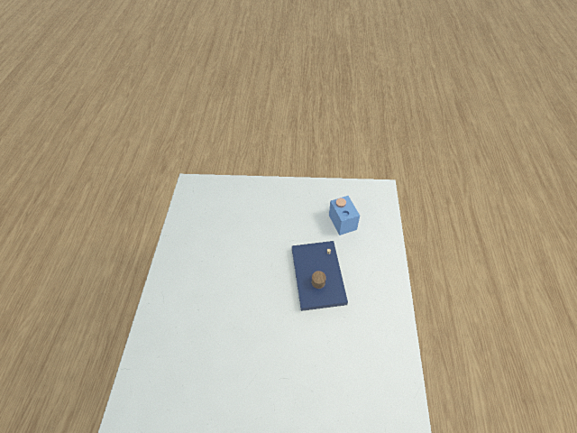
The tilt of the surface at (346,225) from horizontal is 90°.
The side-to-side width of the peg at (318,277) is 3.7 centimetres.
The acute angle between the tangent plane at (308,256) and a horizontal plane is 0°.
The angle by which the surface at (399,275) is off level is 0°.
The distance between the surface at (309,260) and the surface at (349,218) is 16.5 centimetres.
